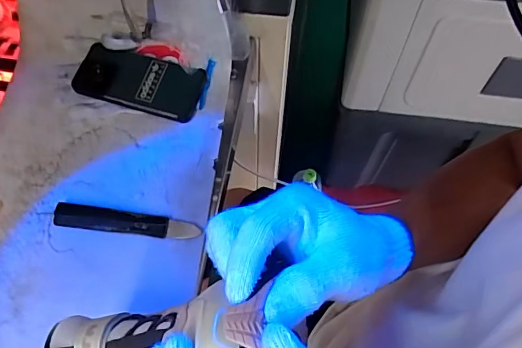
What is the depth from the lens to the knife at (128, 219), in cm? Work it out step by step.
Opposite edges: (54, 213), (202, 232)
True size parallel to the image plane ≈ 17.1 cm
Size in pixels = √((202 - 54)² + (232 - 213)²) = 149 px
Focal length ≈ 450 px
Distance = focal length × true size / size in pixels = 450 × 17.1 / 149 = 51.6 cm
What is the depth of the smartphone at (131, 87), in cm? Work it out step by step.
Opposite edges: (78, 67), (203, 103)
True size parallel to the image plane ≈ 16.9 cm
Size in pixels = √((203 - 78)² + (103 - 67)²) = 130 px
Distance = focal length × true size / size in pixels = 450 × 16.9 / 130 = 58.5 cm
